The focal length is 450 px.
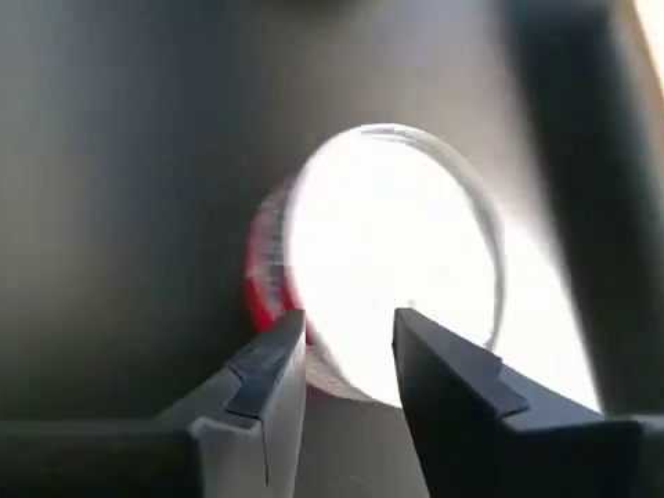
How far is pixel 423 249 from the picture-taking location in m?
0.144

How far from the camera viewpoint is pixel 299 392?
3.33 inches

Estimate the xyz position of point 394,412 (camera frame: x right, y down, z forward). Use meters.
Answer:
(0.023, 0.060, 0.166)

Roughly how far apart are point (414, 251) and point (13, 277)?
0.112 meters

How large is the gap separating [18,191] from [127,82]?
47mm

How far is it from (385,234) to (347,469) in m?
0.081

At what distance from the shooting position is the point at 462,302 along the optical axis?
5.83 inches

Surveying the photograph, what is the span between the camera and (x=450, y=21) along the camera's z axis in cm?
23.3

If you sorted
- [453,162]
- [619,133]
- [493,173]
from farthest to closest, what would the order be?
[619,133] → [493,173] → [453,162]

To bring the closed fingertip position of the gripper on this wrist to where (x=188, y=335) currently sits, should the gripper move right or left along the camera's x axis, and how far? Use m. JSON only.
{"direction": "left", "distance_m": 0.048}

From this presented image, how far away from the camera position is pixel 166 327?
0.128m

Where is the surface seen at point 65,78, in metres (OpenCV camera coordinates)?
(-0.078, -0.050, 0.127)

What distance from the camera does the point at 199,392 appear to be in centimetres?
6.4

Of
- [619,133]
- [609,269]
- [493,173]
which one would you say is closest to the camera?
[493,173]

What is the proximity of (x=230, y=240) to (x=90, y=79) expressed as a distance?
0.208ft

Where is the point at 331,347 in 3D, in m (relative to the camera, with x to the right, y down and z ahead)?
(0.000, 0.026, 0.117)

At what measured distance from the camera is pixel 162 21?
14.7 cm

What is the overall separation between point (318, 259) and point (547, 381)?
15.0 centimetres

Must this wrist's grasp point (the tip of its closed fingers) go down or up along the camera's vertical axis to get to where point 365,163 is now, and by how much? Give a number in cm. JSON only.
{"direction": "up", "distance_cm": 4.5}

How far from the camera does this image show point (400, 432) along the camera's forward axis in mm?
165

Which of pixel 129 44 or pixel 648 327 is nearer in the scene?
pixel 129 44

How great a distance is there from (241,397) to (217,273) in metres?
0.081

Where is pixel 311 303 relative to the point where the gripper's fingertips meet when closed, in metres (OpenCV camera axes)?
(-0.011, -0.004, 0.008)

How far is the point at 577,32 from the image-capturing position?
30.9 cm

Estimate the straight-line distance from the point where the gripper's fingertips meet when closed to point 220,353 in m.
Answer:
0.049

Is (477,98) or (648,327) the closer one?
(477,98)

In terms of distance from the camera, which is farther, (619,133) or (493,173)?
(619,133)
